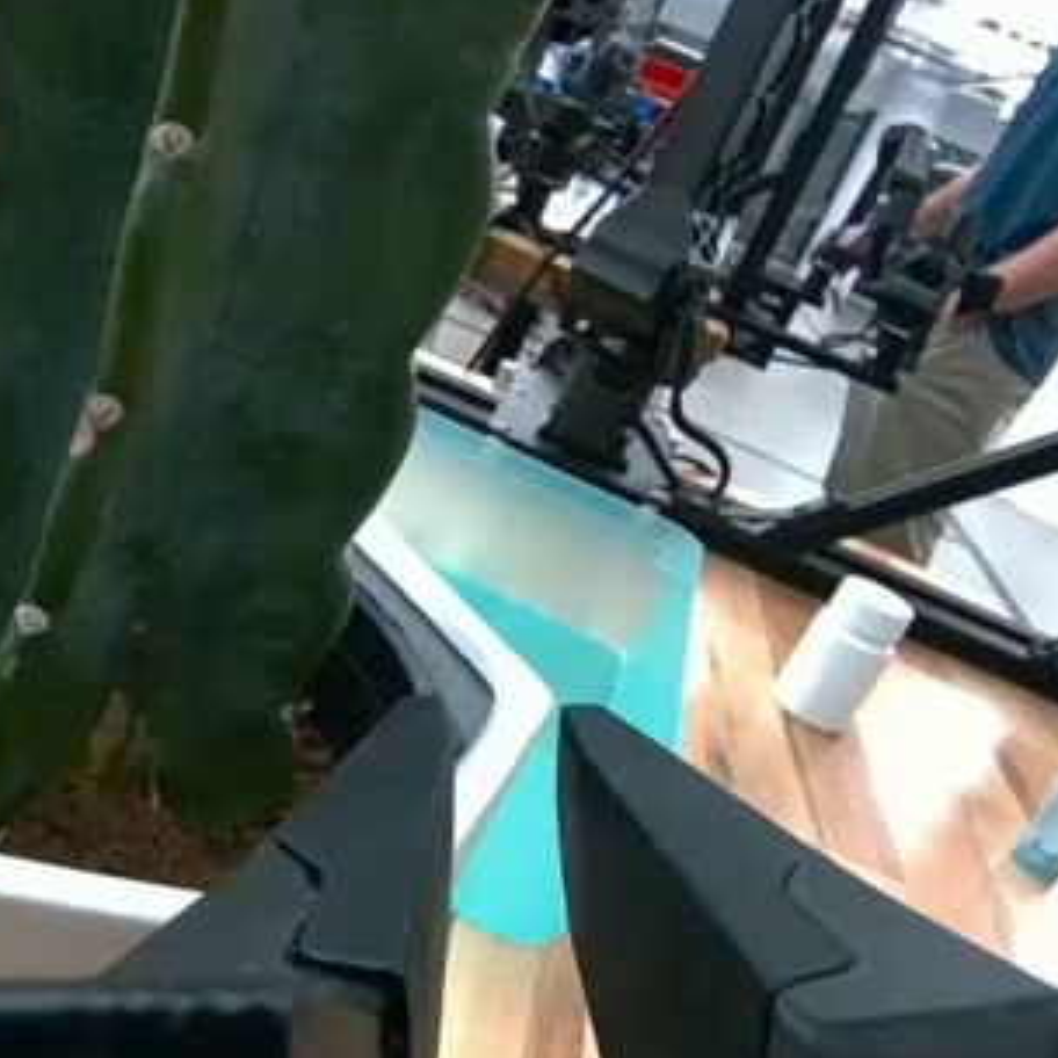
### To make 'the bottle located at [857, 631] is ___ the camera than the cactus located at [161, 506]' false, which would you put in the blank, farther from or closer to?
Closer to.

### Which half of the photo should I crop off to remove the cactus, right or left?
Left.

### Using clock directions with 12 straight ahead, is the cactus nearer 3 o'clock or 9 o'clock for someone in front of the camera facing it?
3 o'clock.

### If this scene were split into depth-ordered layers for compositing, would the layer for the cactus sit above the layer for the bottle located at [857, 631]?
Yes.

